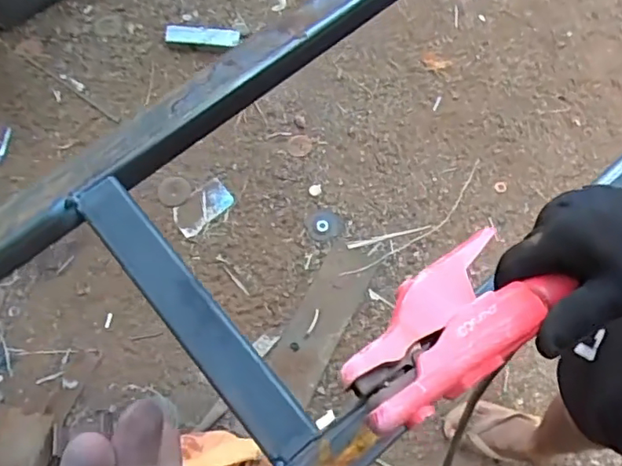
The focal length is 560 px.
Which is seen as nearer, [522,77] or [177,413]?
[177,413]

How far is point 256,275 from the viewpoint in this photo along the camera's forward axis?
1.33 metres

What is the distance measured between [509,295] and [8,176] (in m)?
1.36

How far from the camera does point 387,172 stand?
1423 mm

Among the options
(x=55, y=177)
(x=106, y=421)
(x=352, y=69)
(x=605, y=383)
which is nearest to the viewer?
(x=55, y=177)

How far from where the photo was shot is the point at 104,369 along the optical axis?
4.006 feet

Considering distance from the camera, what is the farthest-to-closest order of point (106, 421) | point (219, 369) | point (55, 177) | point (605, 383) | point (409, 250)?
point (409, 250) > point (106, 421) > point (605, 383) > point (55, 177) > point (219, 369)

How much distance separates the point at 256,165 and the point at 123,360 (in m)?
0.56

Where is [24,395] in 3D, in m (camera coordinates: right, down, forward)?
(-0.618, 0.352, 1.222)

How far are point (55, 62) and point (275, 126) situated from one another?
2.005 feet

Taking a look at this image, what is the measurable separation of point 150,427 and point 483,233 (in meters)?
0.26

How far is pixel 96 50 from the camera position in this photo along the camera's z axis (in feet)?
4.93

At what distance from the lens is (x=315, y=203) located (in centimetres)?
139.5

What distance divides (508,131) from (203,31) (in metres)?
0.85

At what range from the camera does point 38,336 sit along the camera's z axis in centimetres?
126.6

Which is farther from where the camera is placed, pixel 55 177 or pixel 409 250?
pixel 409 250

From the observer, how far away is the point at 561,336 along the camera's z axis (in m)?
0.35

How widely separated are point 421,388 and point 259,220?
1083 mm

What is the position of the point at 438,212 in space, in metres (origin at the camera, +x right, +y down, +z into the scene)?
(0.320, -0.052, 1.386)

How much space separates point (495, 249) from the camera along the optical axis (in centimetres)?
135.1

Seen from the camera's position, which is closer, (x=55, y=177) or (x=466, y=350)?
(x=466, y=350)

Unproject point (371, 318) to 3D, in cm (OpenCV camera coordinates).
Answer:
(14.1, 19.9, 130.0)

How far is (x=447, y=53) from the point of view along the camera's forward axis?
5.047 ft
